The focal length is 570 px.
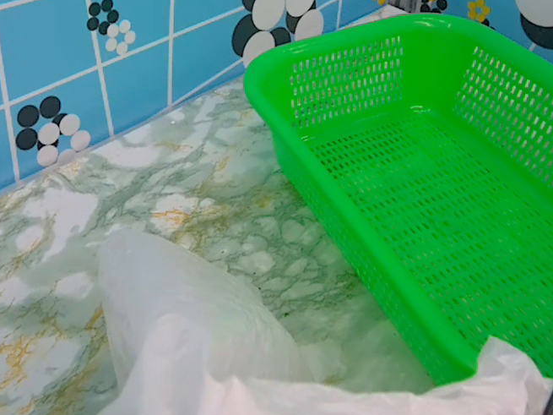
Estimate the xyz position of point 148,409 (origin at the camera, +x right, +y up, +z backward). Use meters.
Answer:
(-0.022, -0.031, -0.097)

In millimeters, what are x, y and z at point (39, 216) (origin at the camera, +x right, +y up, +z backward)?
(-231, -8, -525)

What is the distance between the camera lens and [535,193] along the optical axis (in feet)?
1.887

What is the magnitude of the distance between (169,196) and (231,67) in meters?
0.241

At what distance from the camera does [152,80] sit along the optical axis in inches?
25.60

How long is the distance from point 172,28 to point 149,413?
59.1cm

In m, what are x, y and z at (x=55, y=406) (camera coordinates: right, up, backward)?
(-0.161, -0.132, -0.406)

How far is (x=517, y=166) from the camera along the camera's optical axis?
1.943 ft

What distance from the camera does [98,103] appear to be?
612mm

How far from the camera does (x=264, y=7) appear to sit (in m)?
0.716

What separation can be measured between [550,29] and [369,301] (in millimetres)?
478

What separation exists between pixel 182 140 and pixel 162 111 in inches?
3.52

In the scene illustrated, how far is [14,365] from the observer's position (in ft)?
1.384

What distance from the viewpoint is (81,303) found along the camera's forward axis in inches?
18.24

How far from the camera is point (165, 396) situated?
0.101 meters

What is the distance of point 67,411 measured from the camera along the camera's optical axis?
40.5 centimetres

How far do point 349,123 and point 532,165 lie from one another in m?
0.169
